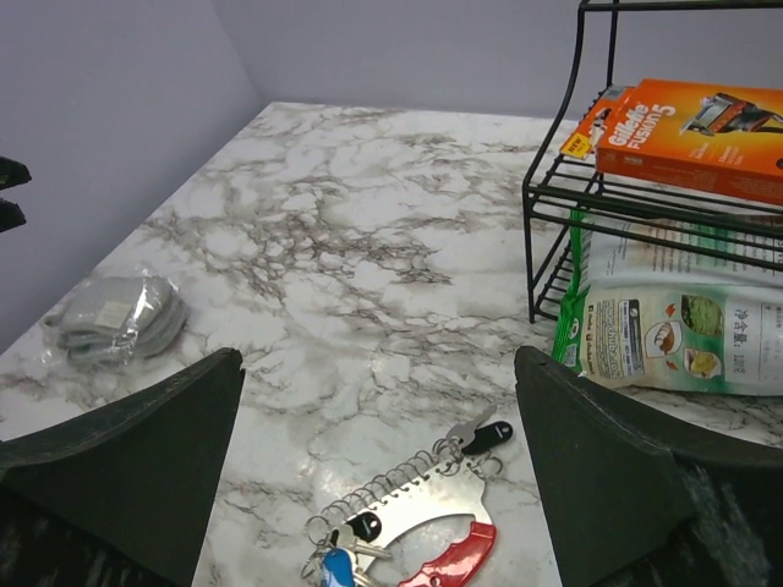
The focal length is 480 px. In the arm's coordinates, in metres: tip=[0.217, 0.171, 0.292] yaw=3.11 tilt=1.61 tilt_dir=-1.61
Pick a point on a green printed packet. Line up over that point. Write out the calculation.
Green printed packet: at (656, 317)
Where the gripper would land: (479, 569)
Error right in the image ≈ 0.158 m
Error up in the image ≈ 0.140 m
Image right, in the arm's axes = (cos(yaw), sin(yaw)) = (cos(3.11), sin(3.11)) = (-1.000, 0.032)
Image up, in the arm's axes = (-sin(yaw), cos(yaw)) = (-0.032, -1.000)
Move = error right * image right + error up * image up = 0.158 * (-1.000, 0.032) + 0.140 * (-0.032, -1.000) = (-0.162, -0.135) m
Target = tip + move = (0.217, 0.171) + (-0.162, -0.135) = (0.055, 0.036) m
Length of the move = sqrt((-0.162)^2 + (-0.135)^2) = 0.211 m
Already lined up (within 0.02 m)? 0.211 >= 0.02, so no
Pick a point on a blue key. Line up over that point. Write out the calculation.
Blue key: at (338, 563)
Where the gripper would land: (479, 569)
Error right in the image ≈ -0.107 m
Error up in the image ≈ 0.011 m
Image right, in the arm's axes = (cos(yaw), sin(yaw)) = (cos(3.11), sin(3.11)) = (-1.000, 0.032)
Image up, in the arm's axes = (-sin(yaw), cos(yaw)) = (-0.032, -1.000)
Move = error right * image right + error up * image up = -0.107 * (-1.000, 0.032) + 0.011 * (-0.032, -1.000) = (0.107, -0.014) m
Target = tip + move = (0.217, 0.171) + (0.107, -0.014) = (0.324, 0.157) m
Length of the move = sqrt(0.107^2 + (-0.014)^2) = 0.108 m
Already lined up (within 0.02 m)? 0.108 >= 0.02, so no
